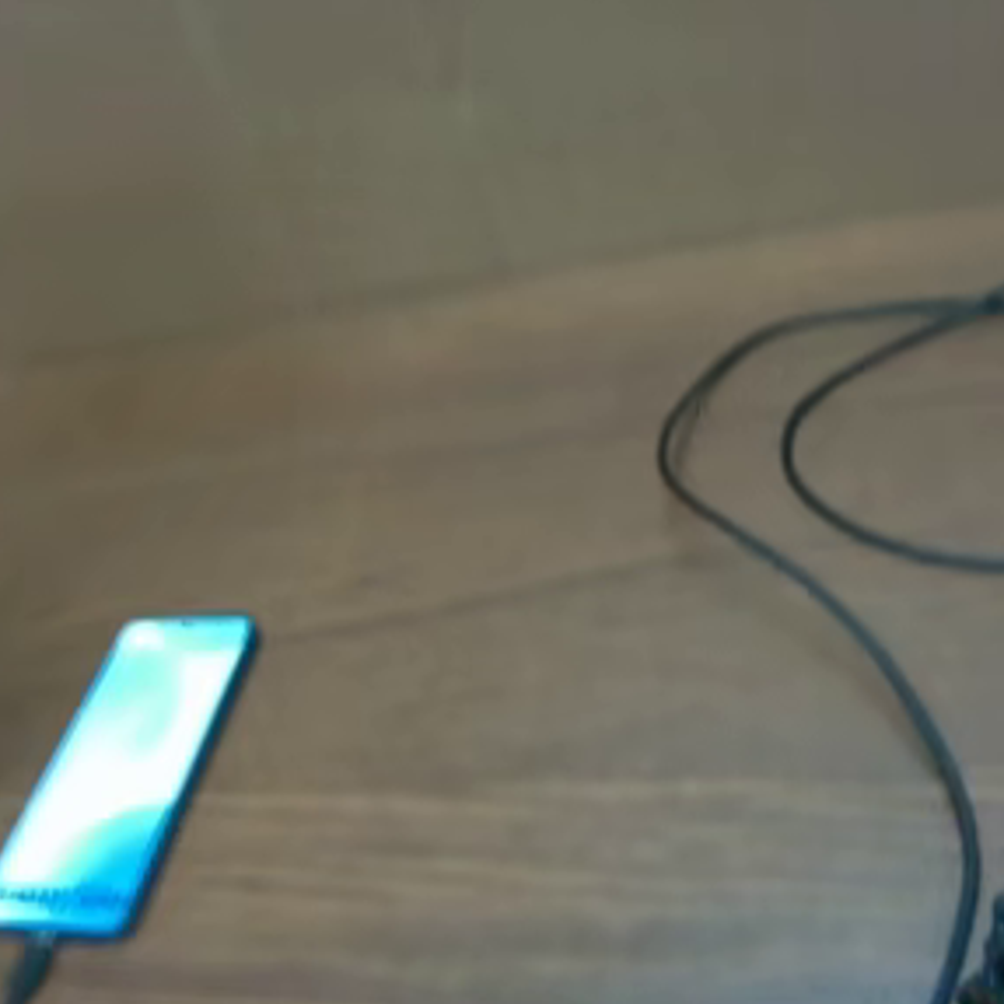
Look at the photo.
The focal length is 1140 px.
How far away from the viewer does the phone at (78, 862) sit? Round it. 0.45 m
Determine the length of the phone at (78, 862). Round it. 0.16 m
